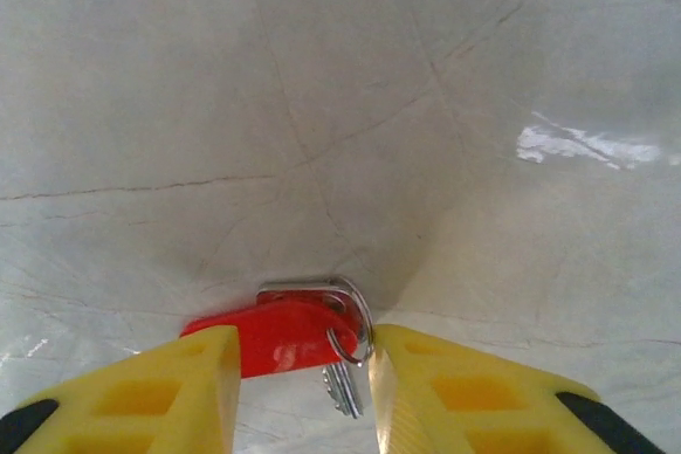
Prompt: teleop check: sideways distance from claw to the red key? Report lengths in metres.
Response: left 0.005 m

